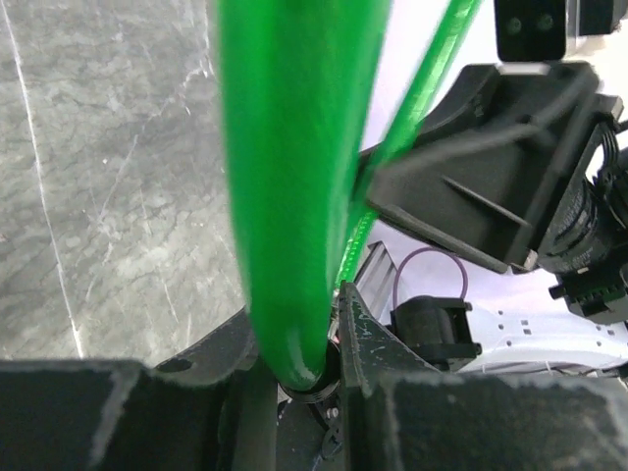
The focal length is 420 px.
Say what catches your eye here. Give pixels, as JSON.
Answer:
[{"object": "cable", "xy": [295, 195]}, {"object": "black collar", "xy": [332, 372]}]

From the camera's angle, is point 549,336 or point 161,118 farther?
point 549,336

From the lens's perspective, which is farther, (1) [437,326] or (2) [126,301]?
(1) [437,326]

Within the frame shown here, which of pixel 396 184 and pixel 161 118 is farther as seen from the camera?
pixel 161 118

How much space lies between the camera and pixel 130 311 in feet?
0.98

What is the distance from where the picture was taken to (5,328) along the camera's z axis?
9.19 inches

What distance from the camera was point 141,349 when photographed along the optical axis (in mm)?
295

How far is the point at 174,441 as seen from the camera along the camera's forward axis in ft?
0.17

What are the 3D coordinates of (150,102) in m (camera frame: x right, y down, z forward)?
(-0.147, -0.120, 0.389)

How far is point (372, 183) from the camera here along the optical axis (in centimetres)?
15.1

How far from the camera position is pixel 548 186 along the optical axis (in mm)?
184

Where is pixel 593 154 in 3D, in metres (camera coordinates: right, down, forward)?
(0.131, -0.038, 0.192)

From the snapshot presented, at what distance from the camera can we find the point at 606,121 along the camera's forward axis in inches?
7.41

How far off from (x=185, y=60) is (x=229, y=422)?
18.16 inches

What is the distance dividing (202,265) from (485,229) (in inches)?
10.16

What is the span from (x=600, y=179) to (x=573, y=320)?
0.909ft

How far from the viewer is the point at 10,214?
0.26 meters

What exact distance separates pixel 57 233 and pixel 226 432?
257mm
